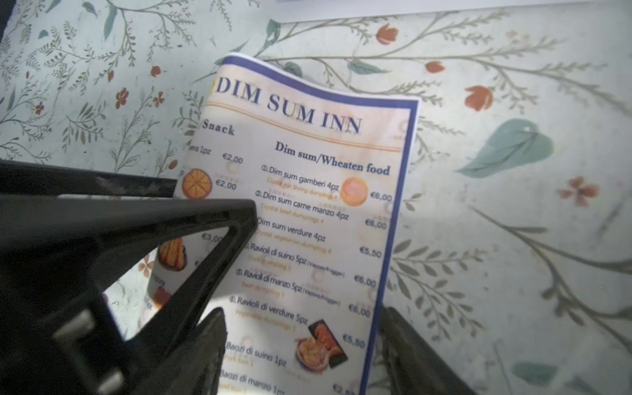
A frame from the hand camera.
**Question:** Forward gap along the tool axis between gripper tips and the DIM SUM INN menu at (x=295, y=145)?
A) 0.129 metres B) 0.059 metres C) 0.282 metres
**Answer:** B) 0.059 metres

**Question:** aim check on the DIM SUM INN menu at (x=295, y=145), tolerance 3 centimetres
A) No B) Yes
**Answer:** A) No

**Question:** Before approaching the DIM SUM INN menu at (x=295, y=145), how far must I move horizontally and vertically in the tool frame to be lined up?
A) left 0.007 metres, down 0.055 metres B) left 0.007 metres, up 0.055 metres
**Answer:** B) left 0.007 metres, up 0.055 metres

